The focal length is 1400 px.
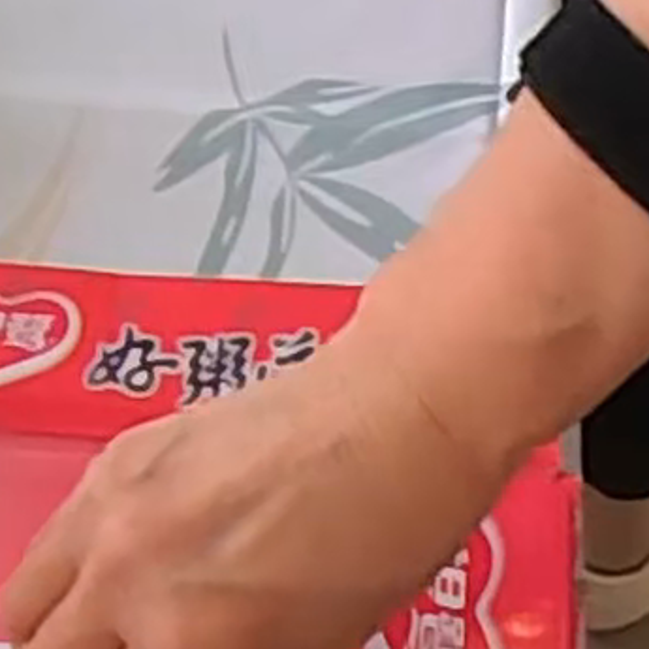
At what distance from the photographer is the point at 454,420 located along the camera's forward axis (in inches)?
11.16

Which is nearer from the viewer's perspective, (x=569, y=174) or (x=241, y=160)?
(x=569, y=174)

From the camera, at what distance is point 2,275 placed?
407mm

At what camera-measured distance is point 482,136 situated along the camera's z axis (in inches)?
17.07

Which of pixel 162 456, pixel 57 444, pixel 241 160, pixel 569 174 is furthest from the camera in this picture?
pixel 241 160

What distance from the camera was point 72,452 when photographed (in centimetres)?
38.6

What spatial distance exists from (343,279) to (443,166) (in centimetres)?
5.0

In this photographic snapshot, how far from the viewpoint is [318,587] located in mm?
282

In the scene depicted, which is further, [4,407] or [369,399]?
[4,407]

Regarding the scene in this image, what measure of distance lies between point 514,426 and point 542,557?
10.5 cm

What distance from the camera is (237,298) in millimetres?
408

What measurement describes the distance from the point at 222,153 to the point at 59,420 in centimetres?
10.0

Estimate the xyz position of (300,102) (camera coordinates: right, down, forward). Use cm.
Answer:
(-0.8, -6.9, 44.1)

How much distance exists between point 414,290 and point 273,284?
0.12m

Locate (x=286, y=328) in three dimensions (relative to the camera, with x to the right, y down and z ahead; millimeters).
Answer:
(-11, 1, 405)

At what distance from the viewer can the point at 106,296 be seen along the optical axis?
0.41 meters

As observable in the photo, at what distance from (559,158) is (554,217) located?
0.01 meters

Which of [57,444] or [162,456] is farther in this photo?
[57,444]

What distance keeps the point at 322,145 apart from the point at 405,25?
5.1 centimetres

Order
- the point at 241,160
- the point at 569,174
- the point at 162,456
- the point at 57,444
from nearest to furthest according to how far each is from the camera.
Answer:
the point at 569,174 < the point at 162,456 < the point at 57,444 < the point at 241,160

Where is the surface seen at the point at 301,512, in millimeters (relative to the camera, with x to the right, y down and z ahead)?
(-5, 38, 283)

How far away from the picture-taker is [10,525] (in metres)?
0.38

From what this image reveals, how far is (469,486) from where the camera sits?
0.946 feet
